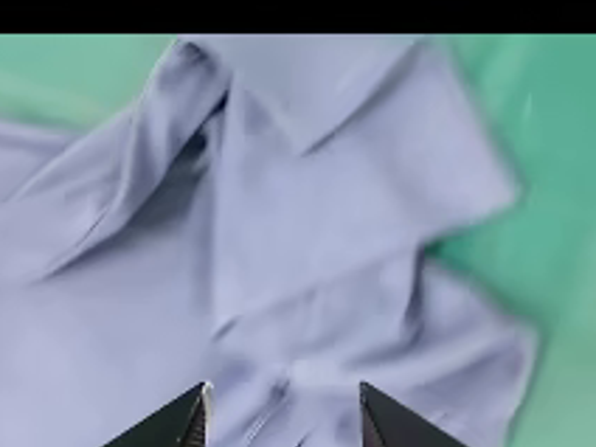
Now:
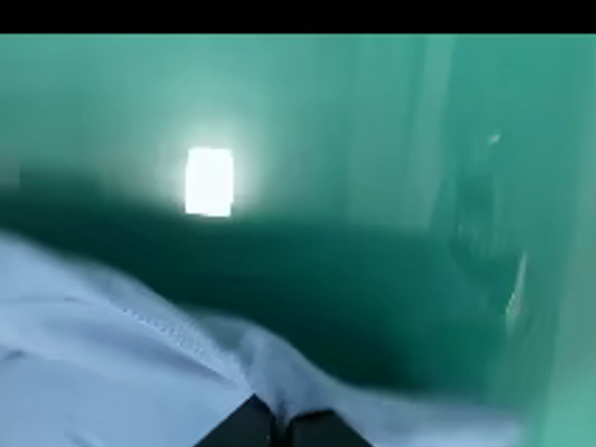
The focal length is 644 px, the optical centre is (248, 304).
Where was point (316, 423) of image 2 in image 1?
on the gripper
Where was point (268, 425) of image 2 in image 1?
on the gripper
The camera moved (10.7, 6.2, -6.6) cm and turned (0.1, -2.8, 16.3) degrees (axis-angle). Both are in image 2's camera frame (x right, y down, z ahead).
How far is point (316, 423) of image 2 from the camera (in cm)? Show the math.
In image 1: it moves with the camera, so can't triangulate
Depth: about 14.1 cm
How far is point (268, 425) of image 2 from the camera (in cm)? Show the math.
In image 1: it moves with the camera, so can't triangulate
Depth: about 13.7 cm
